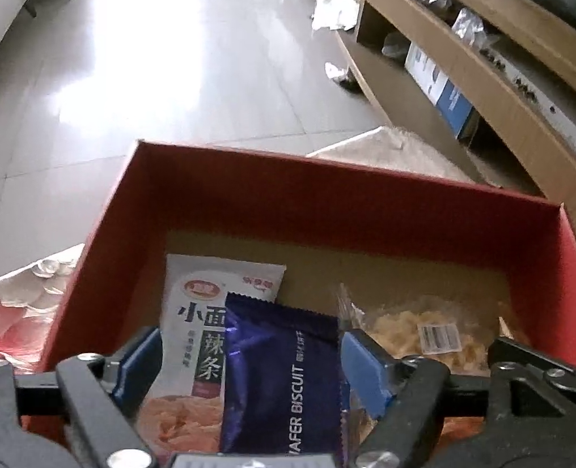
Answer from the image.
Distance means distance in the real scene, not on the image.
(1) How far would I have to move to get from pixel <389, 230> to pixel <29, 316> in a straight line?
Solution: 23.2 cm
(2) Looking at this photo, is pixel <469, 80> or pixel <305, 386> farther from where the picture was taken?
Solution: pixel <469, 80>
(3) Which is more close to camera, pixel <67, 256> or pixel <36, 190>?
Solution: pixel <67, 256>
